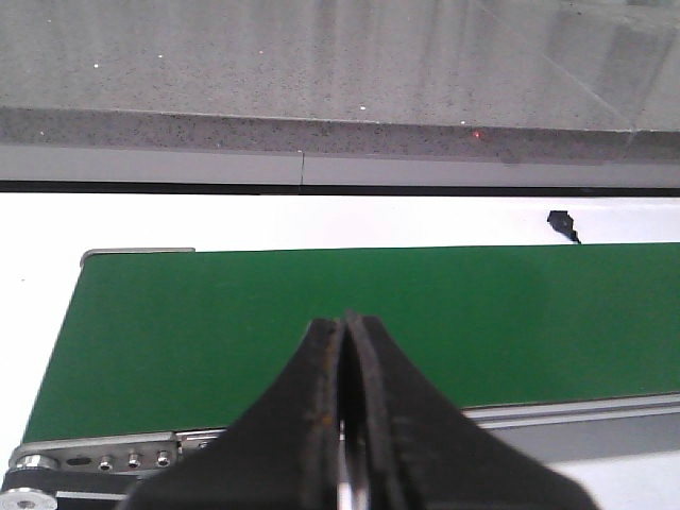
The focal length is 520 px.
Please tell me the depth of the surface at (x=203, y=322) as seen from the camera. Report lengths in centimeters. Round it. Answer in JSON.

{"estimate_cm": 35}

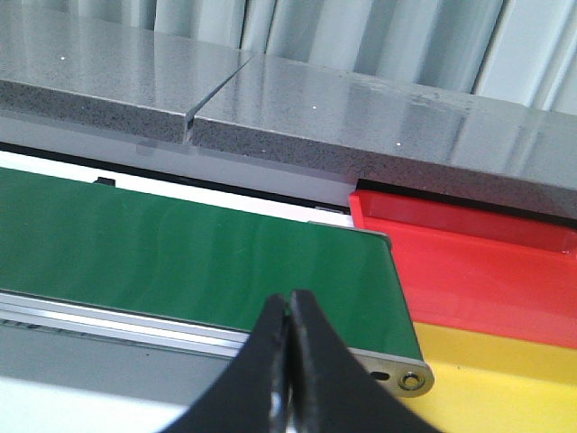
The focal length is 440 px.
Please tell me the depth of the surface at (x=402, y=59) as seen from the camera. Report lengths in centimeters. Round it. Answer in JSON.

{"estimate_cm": 105}

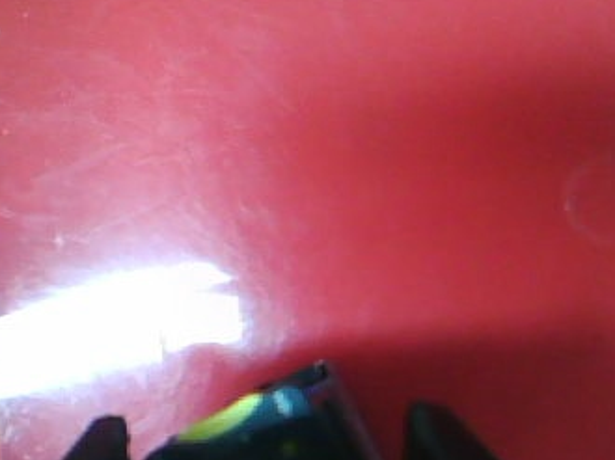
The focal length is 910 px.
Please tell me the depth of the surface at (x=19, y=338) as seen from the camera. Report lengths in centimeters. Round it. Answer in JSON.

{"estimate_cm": 15}

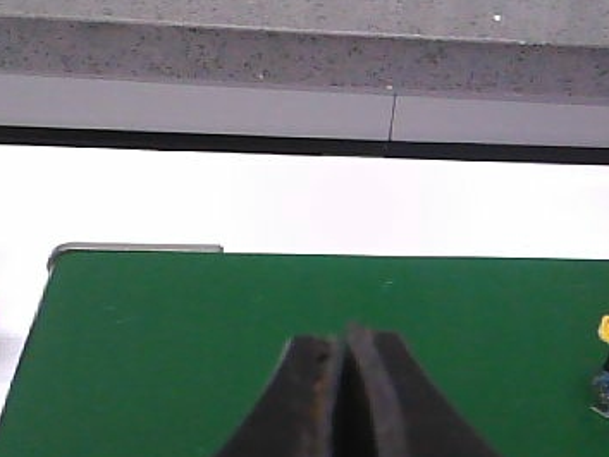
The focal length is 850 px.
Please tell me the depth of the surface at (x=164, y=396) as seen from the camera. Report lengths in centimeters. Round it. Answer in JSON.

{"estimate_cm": 34}

